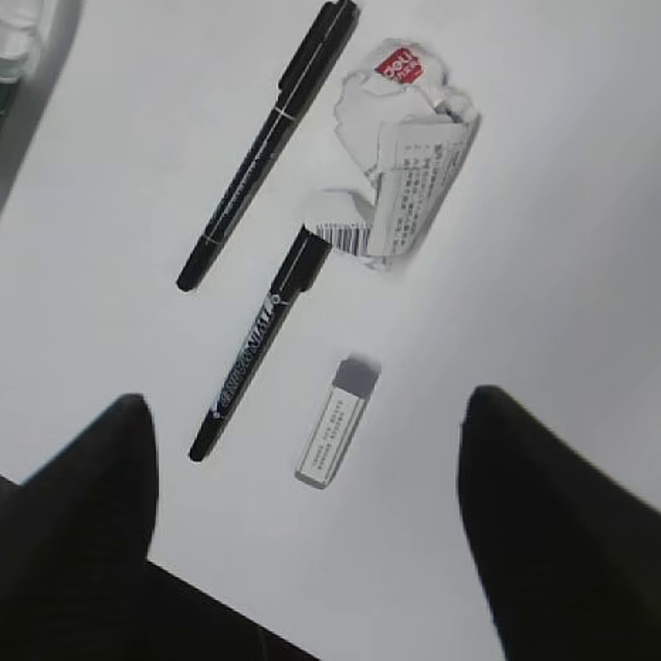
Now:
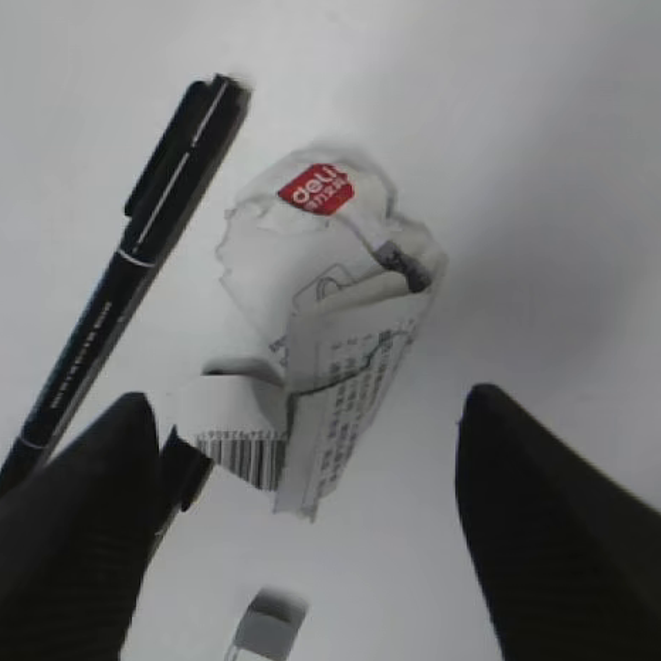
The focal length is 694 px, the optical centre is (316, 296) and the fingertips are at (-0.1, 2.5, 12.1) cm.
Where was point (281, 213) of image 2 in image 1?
[377, 80]
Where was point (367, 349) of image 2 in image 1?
[426, 155]
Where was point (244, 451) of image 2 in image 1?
[347, 235]
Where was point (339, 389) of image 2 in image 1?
[409, 173]
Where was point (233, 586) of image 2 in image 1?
[332, 350]
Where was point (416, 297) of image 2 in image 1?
[457, 125]
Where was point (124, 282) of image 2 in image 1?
[276, 129]
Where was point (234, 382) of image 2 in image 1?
[342, 195]
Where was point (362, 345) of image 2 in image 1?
[423, 151]
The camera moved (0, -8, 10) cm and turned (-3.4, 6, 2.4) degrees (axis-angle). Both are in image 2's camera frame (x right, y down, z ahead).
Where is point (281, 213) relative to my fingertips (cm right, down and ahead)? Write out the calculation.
Same point in image 1: (377, 80)
Lens distortion: small
Without the rotation = (377, 80) rotated by (3.4, -6, -2.4) degrees = (295, 34)
Disparity in y = 34 - 213 = -179 px
Pixels from centre = 34 - 296 = -262 px
Depth = (focal length · move down - pixels from centre · move ahead) / disparity = (694 · (-8) - (-262) · 10) / (-179) = (-5552 - (-2620)) / (-179) = -2932 / (-179) = 16.4 cm
Right of the camera = (x - centre x) · depth / focal length = (281 - 316) · 16.4 / 694 = -0.8 cm
Down from the camera = (y - centre y) · depth / focal length = (213 - 296) · 16.4 / 694 = -2.0 cm
Offset = (right, down, depth) - fingertips = (-0.8, -2.0, 16.4) - (-0.1, 2.5, 12.1) = (-0.7, -4.5, 4.3) cm
Between the fingers? no
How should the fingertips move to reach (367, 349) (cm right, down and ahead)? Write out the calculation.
Same point in image 1: (426, 155)
Lens distortion: small
Without the rotation = (426, 155) rotated by (3.4, -6, -2.4) degrees = (347, 110)
Disparity in y = 110 - 349 = -239 px
Pixels from centre = 110 - 296 = -186 px
Depth = (focal length · move down - pixels from centre · move ahead) / disparity = (694 · (-8) - (-186) · 10) / (-239) = (-5552 - (-1860)) / (-239) = -3692 / (-239) = 15.4 cm
Right of the camera = (x - centre x) · depth / focal length = (367 - 316) · 15.4 / 694 = 1.1 cm
Down from the camera = (y - centre y) · depth / focal length = (349 - 296) · 15.4 / 694 = 1.2 cm
Offset = (right, down, depth) - fingertips = (1.1, 1.2, 15.4) - (-0.1, 2.5, 12.1) = (1.2, -1.3, 3.3) cm
Between the fingers? no
